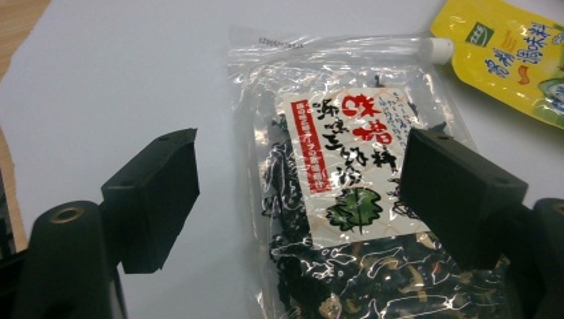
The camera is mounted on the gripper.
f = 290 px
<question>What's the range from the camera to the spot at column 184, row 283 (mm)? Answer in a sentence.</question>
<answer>Measured from the camera, the spot at column 184, row 283 is 175 millimeters away.</answer>
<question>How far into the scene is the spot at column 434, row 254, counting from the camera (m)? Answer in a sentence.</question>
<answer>From the viewpoint of this photo, the spot at column 434, row 254 is 0.164 meters away.</answer>
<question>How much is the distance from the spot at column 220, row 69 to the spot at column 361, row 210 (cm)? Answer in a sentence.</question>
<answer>As the crow flies, the spot at column 220, row 69 to the spot at column 361, row 210 is 17.2 centimeters.</answer>
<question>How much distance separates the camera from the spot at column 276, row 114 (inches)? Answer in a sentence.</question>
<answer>In camera coordinates, the spot at column 276, row 114 has a depth of 8.9 inches.</answer>
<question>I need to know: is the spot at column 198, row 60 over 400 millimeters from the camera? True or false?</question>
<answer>false</answer>
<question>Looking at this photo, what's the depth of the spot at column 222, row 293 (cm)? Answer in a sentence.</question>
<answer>Relative to the camera, the spot at column 222, row 293 sits at a depth of 17.4 centimeters.</answer>
